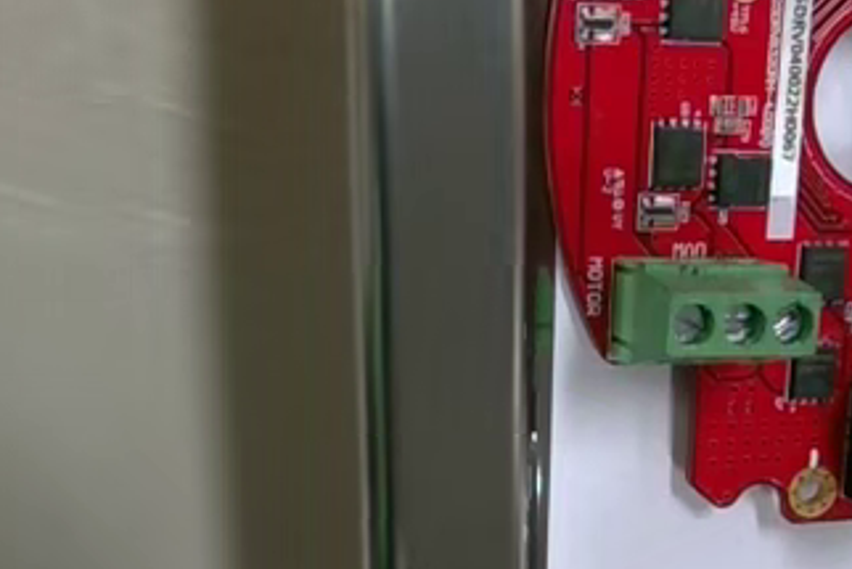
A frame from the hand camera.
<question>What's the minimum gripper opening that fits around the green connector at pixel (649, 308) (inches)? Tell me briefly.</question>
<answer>Measured across, the green connector at pixel (649, 308) comes to 0.4 inches.</answer>
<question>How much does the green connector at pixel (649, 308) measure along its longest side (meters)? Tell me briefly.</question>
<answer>At full length, the green connector at pixel (649, 308) measures close to 0.022 meters.</answer>
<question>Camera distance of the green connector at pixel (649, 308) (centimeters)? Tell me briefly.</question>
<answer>The camera is separated from the green connector at pixel (649, 308) by 10.9 centimeters.</answer>
